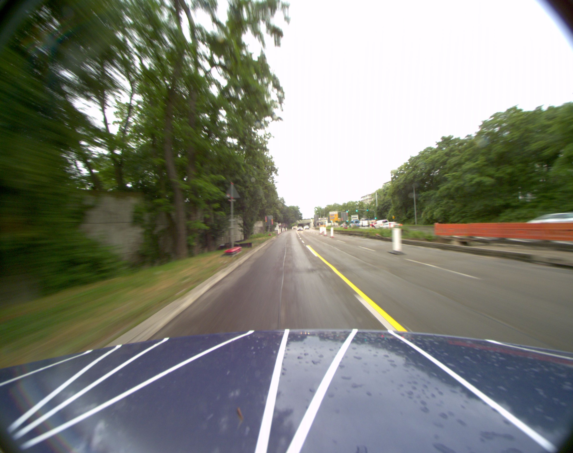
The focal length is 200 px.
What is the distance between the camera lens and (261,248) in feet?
50.8

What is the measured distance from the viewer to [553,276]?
5903 millimetres

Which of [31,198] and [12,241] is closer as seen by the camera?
[12,241]

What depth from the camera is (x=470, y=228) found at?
49.7 ft

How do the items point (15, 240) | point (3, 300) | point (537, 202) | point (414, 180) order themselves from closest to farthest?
point (15, 240) → point (3, 300) → point (537, 202) → point (414, 180)

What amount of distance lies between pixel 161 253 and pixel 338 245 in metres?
13.0

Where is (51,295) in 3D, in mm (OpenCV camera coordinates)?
(-7037, 1977, 5986)

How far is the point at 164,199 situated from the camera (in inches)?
535

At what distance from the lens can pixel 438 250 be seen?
11883 mm

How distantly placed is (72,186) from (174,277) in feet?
15.8

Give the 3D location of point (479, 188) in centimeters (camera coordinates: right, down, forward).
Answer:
(2768, -583, 2898)

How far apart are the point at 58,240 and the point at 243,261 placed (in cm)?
631

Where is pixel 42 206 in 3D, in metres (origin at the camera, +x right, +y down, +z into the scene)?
(-6.87, -0.64, 5.64)

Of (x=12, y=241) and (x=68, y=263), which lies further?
(x=68, y=263)

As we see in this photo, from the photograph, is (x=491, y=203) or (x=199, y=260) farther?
(x=491, y=203)

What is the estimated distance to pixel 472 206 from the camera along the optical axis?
108 ft

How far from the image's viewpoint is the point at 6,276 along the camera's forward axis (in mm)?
5356

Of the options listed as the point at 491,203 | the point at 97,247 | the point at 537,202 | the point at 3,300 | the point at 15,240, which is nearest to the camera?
the point at 15,240

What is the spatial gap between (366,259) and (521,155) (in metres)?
32.3

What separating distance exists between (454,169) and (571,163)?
13593 mm

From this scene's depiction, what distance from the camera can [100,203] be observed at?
924 cm

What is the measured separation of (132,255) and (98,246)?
8.84 ft

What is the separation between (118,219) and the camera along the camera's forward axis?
9762mm
